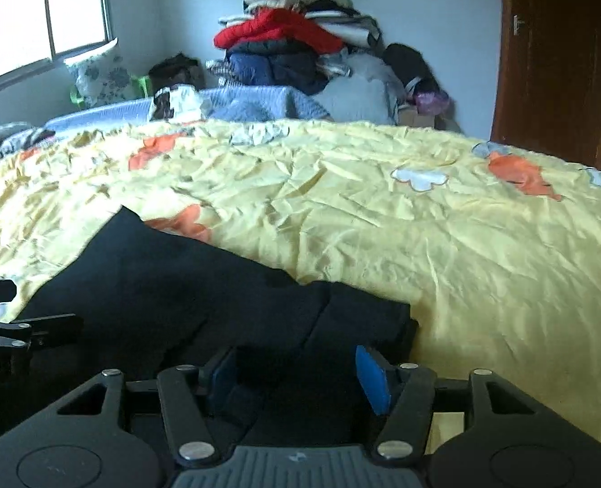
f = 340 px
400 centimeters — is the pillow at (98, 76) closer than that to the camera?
yes
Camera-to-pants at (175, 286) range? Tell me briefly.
Estimated at 20.5 centimeters.
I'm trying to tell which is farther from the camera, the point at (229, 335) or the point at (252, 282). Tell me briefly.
That's the point at (252, 282).
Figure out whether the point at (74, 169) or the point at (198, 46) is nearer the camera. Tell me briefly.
Closer: the point at (74, 169)
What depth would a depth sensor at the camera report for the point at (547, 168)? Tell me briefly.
37.5 centimeters or so.
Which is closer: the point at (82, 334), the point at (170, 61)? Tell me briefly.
The point at (82, 334) is closer.
